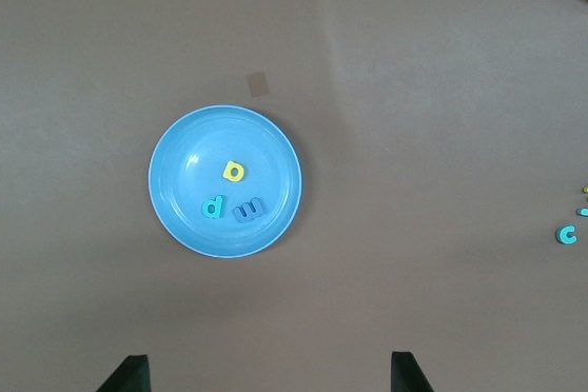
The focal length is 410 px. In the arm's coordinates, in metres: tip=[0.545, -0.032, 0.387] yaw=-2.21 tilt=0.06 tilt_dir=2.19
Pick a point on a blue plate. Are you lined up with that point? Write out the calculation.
Blue plate: pixel (230, 226)
Going straight down, the gripper lands at: (296, 212)
Error right in the picture ≈ -0.090 m
Error up in the picture ≈ -0.020 m
Picture right, in the arm's axes = (cos(yaw), sin(yaw)) = (cos(-2.21), sin(-2.21)) = (-0.597, -0.803)
Picture up, in the arm's axes = (-sin(yaw), cos(yaw)) = (0.803, -0.597)
Move = error right × picture right + error up × picture up = -0.090 × (-0.597, -0.803) + (-0.020) × (0.803, -0.597) = (0.038, 0.084) m
Target = tip + move = (0.545, -0.032) + (0.038, 0.084) = (0.583, 0.052) m
Distance to move = √(0.038² + 0.084²) = 0.092 m
Lined up (within 0.02 m)? 0.092 ≥ 0.02, so no
